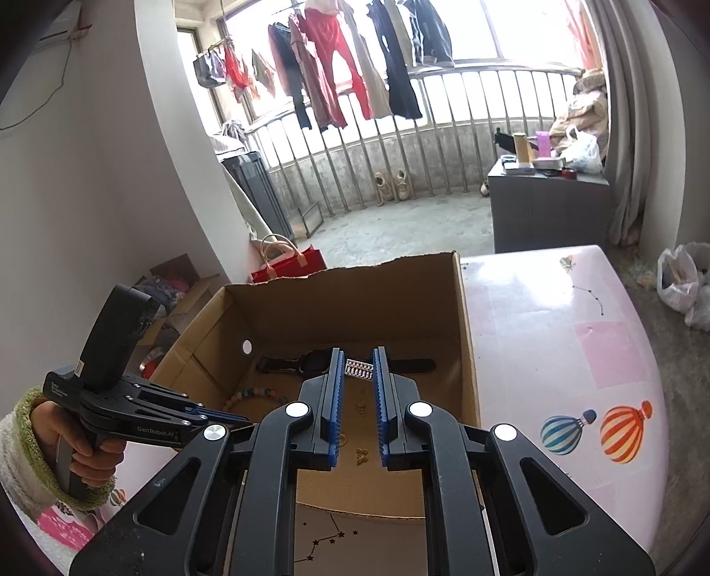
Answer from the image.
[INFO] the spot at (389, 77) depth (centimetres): 118.0
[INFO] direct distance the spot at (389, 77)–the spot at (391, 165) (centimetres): 85.5
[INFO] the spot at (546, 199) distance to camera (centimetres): 88.4
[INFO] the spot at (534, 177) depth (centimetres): 85.9
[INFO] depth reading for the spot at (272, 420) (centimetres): 7.6
